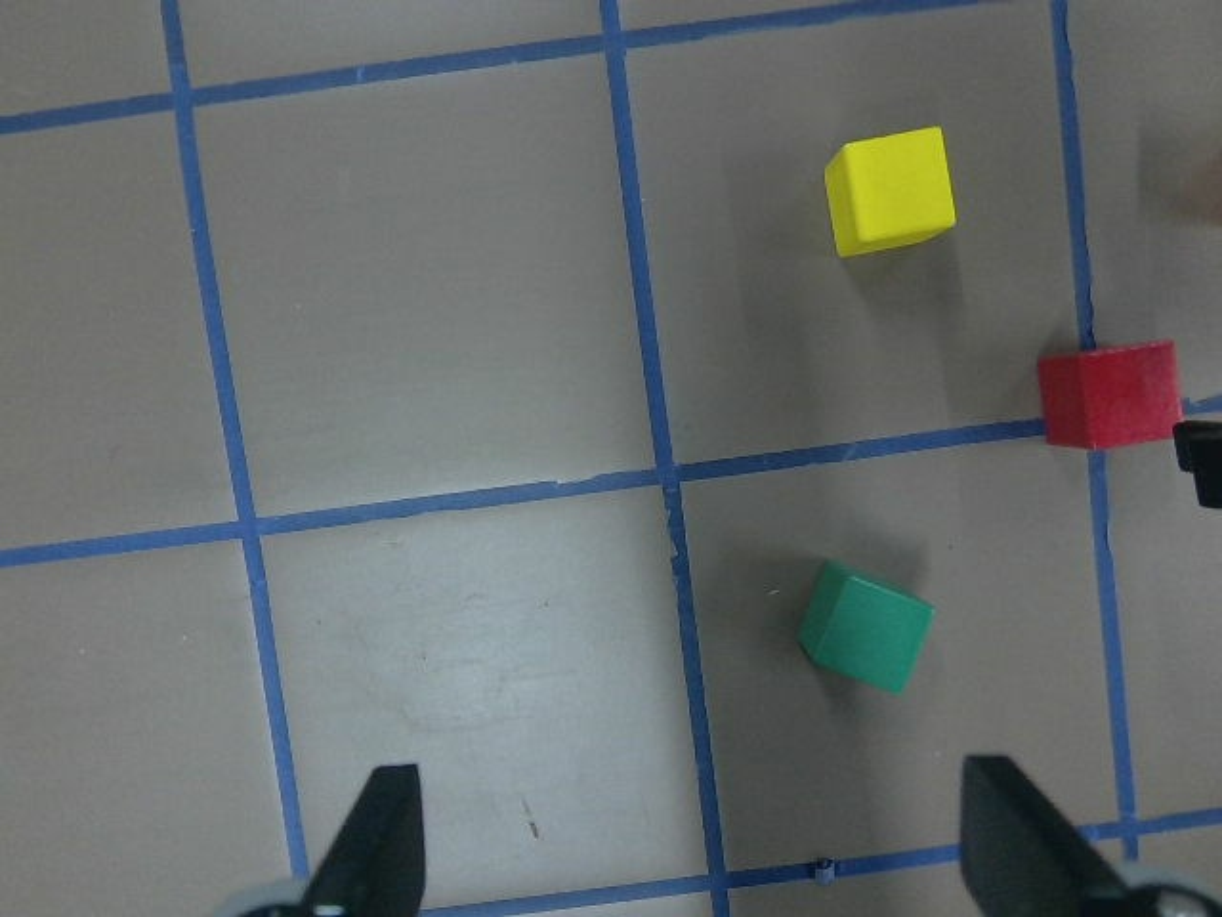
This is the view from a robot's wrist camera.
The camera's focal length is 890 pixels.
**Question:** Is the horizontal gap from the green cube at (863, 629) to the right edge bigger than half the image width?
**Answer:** no

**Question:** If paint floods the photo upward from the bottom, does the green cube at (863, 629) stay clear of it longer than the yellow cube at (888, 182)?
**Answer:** no

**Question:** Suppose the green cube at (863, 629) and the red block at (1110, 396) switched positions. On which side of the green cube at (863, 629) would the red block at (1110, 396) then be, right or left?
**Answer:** left

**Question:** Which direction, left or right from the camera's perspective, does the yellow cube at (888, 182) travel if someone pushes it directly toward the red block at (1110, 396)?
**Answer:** right

